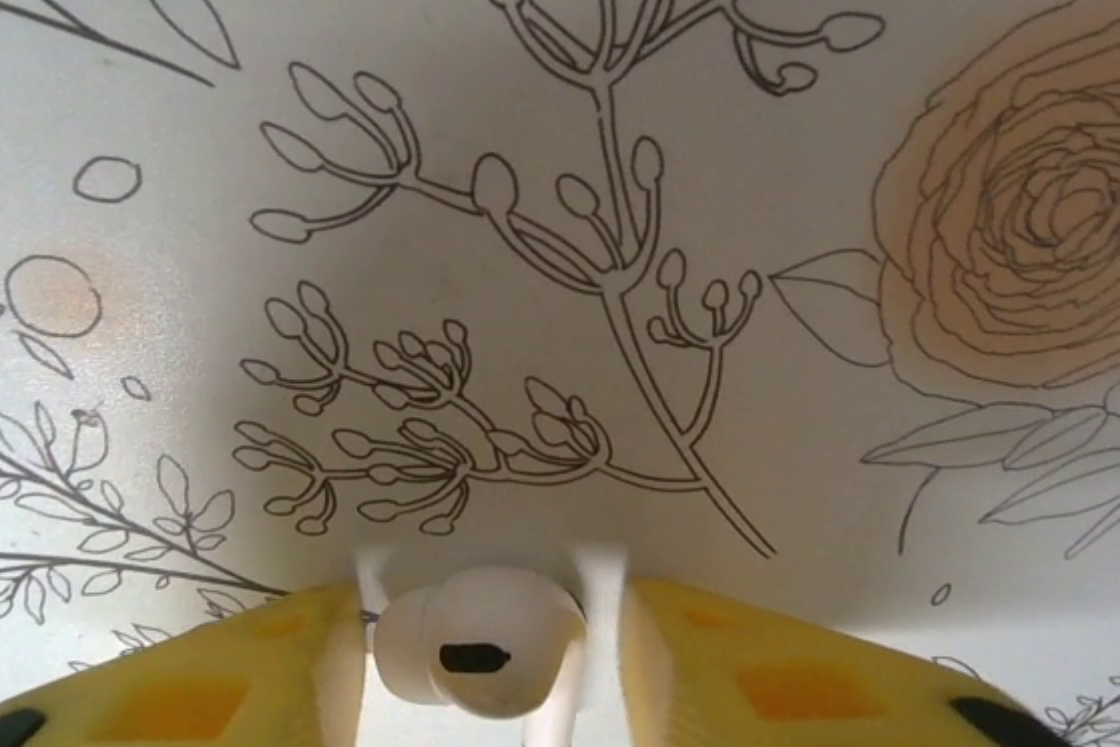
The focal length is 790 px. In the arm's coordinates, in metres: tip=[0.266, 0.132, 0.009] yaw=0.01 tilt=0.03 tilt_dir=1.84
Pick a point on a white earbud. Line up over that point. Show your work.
White earbud: at (462, 637)
Where the gripper would land: (493, 617)
Error right in the image ≈ -0.003 m
Error up in the image ≈ 0.005 m (as if seen from straight overhead; perspective puts the point's pixel below the landing spot)
Image right, in the arm's axes = (cos(yaw), sin(yaw)) = (cos(0.01), sin(0.01)) = (1.000, 0.010)
Image up, in the arm's axes = (-sin(yaw), cos(yaw)) = (-0.010, 1.000)
Move = error right · image right + error up · image up = -0.003 · (1.000, 0.010) + 0.005 · (-0.010, 1.000) = (-0.003, 0.005) m
Target = tip + move = (0.266, 0.132) + (-0.003, 0.005) = (0.263, 0.137) m
Distance to move = √((-0.003)² + 0.005²) = 0.006 m
Lined up before the move (within 0.02 m)? 0.006 < 0.02, so yes
